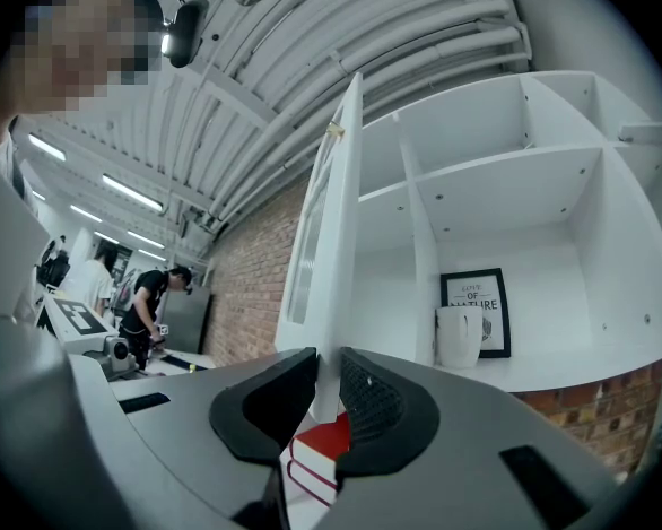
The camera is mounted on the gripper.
please estimate depth for the white mug at [458, 335]
Answer in cm. Just the number.
19.6
Which is the more distant of the surface at [358, 130] and the surface at [427, 202]?
surface at [427, 202]
Which is at a greater distance from the camera, the surface at [381, 372] or the surface at [217, 198]?
surface at [217, 198]
Work out how far the surface at [367, 283] is from the camera's viewpoint. Answer in cm. Just the number.
54.0
